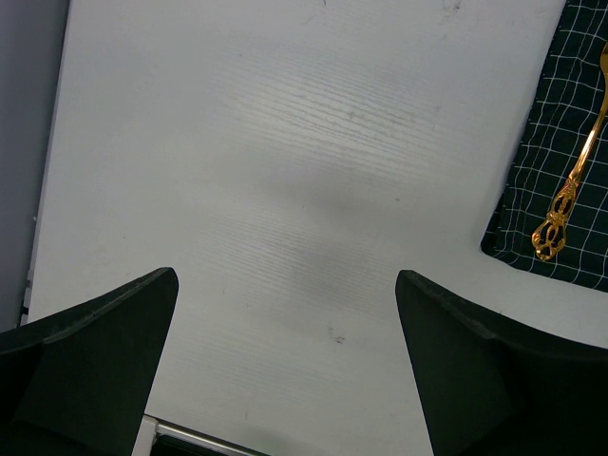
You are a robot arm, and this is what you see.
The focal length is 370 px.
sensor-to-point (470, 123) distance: 27.2 cm
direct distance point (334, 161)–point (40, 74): 26.8 cm
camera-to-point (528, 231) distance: 27.6 cm
